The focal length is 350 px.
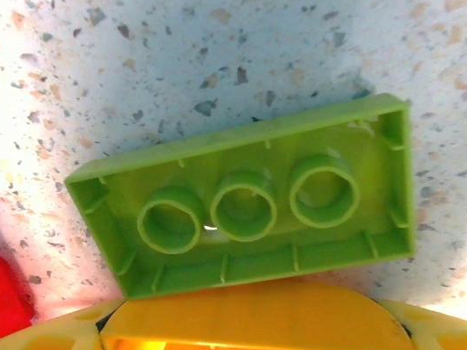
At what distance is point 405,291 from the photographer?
0.087 metres

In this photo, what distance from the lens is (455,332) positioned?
0.218 ft

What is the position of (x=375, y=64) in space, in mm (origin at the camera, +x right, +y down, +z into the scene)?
(28, -21, 66)

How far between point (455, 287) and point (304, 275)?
39 millimetres

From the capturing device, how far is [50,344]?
0.226ft

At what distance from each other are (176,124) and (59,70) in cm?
2.6

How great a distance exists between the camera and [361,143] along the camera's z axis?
2.51 inches

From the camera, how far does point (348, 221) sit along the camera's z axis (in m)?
0.071

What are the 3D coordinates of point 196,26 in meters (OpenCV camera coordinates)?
(-0.007, -0.028, 0.067)

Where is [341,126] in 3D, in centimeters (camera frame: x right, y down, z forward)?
(2.0, -0.9, 6.3)

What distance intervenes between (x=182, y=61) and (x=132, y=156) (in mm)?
21

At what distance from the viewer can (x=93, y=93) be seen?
7.4cm

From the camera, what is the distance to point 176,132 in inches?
2.98

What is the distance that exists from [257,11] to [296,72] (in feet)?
0.044

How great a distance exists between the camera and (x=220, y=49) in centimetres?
6.8

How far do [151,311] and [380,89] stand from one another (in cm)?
6.7

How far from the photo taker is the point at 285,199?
0.233ft

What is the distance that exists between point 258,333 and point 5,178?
2.73 inches
